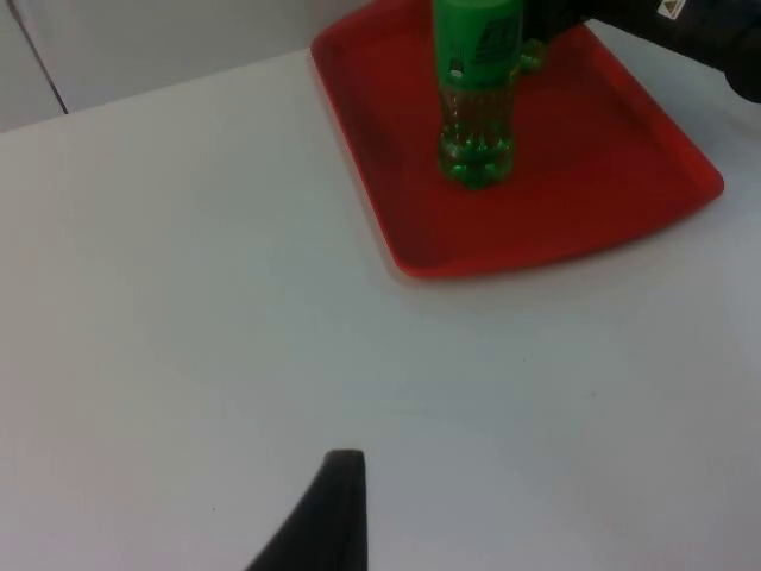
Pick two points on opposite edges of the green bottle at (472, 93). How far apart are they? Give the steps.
True span ≈ 5.3 cm
Edge pixels: (440, 93), (514, 93)
Span in the image = 514 − 440 = 74 px
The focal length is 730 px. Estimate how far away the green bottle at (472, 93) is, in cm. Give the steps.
Depth = focal length × true span / span in the image = 730 × 5.3 / 74 = 52.3 cm
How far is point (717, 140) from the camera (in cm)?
60.1
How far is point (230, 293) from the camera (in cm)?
54.2
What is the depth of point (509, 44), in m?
0.49
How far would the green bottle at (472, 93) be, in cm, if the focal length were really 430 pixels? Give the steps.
Depth = focal length × true span / span in the image = 430 × 5.3 / 74 = 30.8 cm
